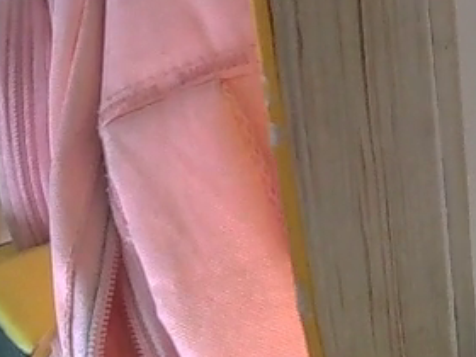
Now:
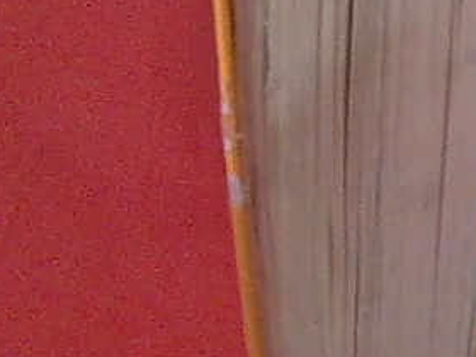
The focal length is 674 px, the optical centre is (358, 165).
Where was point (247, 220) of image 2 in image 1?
moved
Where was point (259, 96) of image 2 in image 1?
moved
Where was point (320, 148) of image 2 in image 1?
moved
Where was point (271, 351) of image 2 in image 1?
moved
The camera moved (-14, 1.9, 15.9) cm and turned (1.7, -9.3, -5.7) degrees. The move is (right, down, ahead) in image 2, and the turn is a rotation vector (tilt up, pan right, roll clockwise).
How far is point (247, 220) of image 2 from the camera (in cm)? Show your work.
Same point in image 1: it moved, so can't triangulate
Estimated depth ≈ 5.5 cm
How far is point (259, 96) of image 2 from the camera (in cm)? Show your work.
Same point in image 1: it moved, so can't triangulate
Estimated depth ≈ 5.2 cm
